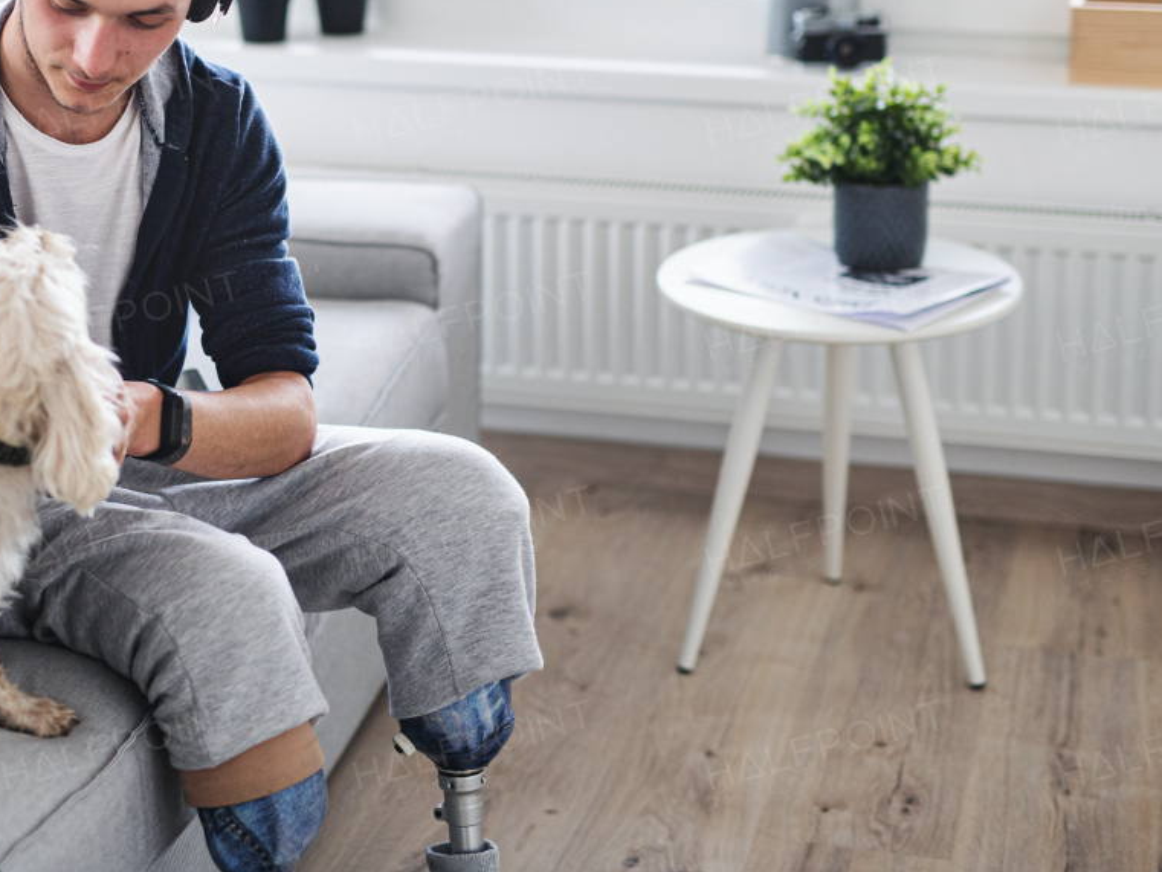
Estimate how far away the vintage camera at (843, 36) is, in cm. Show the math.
Edges: (789, 33), (886, 45)
Real size ≈ 15.3 cm
Size in the image = √((886 − 789)² + (45 − 33)²) = 98 px
Focal length ≈ 1660 px
Depth = focal length × real size ÷ size in the image = 1660 × 15.3 ÷ 98 = 259.2 cm
